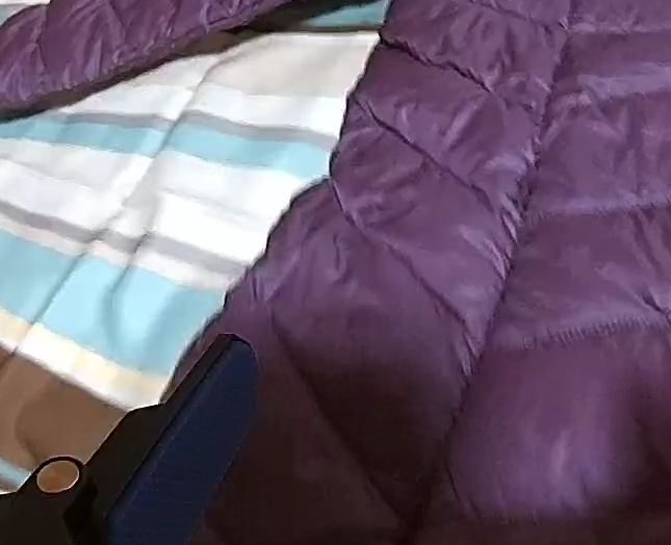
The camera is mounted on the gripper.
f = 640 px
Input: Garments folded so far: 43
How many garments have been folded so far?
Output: So far, 43 garments have been folded.
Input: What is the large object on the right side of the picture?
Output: It is a purple quilted garment that looks like a puffer jacket.
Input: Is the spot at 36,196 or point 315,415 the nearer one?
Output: point 315,415
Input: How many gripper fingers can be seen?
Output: One gripper finger can be seen.
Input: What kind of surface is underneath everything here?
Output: It is a striped fabric with white, light blue, grey, beige and brown bands.
